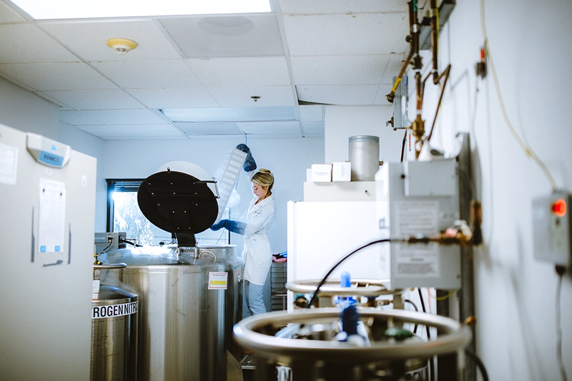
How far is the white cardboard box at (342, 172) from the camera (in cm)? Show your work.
Edge pixels: (341, 162), (341, 181)
Physical size ≈ 11.8 cm
Size in pixels = 181 - 162 = 19 px
Focal length ≈ 440 px
Depth = focal length · physical size / size in pixels = 440 · 11.8 / 19 = 273.3 cm
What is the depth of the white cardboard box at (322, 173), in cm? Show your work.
Edge pixels: (311, 172), (331, 172)
Physical size ≈ 12.2 cm
Size in pixels = 331 - 311 = 20 px
Depth = focal length · physical size / size in pixels = 440 · 12.2 / 20 = 268.4 cm
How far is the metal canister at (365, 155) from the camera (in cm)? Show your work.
Edge pixels: (363, 135), (363, 181)
Physical size ≈ 27.6 cm
Size in pixels = 181 - 135 = 46 px
Depth = focal length · physical size / size in pixels = 440 · 27.6 / 46 = 264.0 cm
